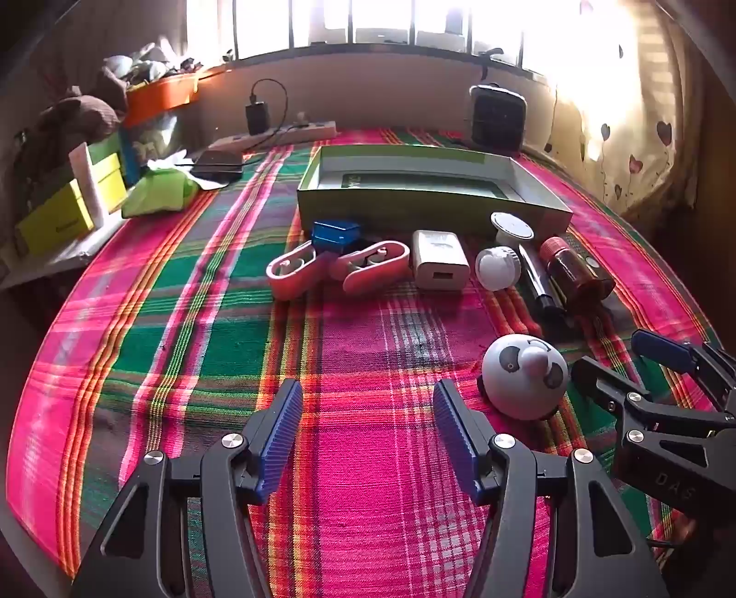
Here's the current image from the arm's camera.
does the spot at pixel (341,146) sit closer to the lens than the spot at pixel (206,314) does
no
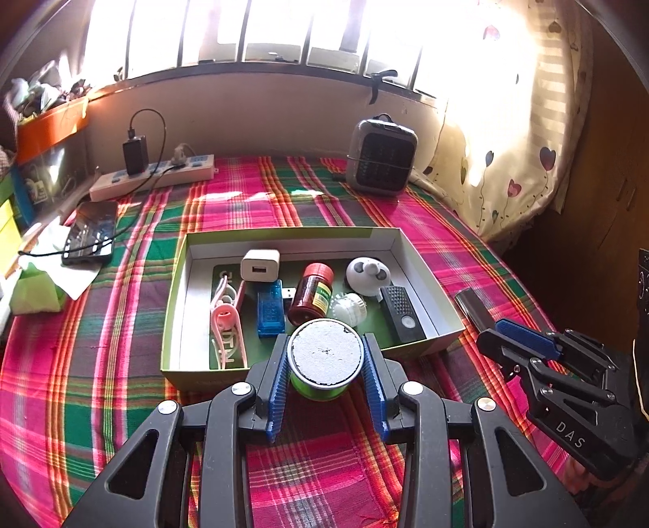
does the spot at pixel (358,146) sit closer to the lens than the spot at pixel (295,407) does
no
